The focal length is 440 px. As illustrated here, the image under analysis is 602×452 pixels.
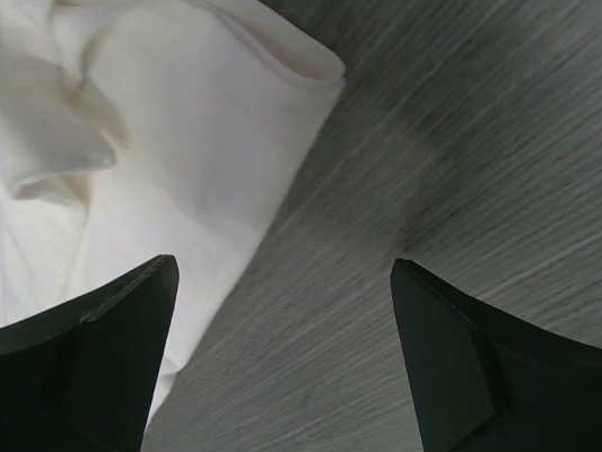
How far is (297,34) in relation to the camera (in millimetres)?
128

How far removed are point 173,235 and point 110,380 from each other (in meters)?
0.106

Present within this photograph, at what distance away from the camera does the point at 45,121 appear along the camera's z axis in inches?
6.03

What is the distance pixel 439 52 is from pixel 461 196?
4.6cm

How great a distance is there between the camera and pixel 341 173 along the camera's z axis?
5.91 inches

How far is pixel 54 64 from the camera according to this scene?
0.160 metres

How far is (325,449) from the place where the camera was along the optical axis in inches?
10.18

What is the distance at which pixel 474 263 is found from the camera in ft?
0.505

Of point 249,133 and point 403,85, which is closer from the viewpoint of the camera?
point 403,85

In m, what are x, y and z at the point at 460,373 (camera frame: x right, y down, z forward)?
(0.033, 0.030, 0.092)

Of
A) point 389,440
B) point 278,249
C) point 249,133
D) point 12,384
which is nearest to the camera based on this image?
point 12,384

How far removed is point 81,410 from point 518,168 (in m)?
0.126

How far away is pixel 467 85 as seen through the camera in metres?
0.121

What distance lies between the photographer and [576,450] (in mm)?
61

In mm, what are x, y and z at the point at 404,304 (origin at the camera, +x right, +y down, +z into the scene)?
(31, 24, 135)

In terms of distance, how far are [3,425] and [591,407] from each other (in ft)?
0.255

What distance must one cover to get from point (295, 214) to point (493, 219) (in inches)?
2.67

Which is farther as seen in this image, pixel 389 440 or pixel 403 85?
pixel 389 440

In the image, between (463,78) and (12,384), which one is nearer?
(12,384)

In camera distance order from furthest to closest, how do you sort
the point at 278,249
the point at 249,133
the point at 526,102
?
the point at 278,249, the point at 249,133, the point at 526,102

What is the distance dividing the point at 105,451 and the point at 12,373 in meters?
0.042

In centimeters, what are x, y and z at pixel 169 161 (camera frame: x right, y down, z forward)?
(-5.2, -2.6, 17.2)

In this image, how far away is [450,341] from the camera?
9.8 cm
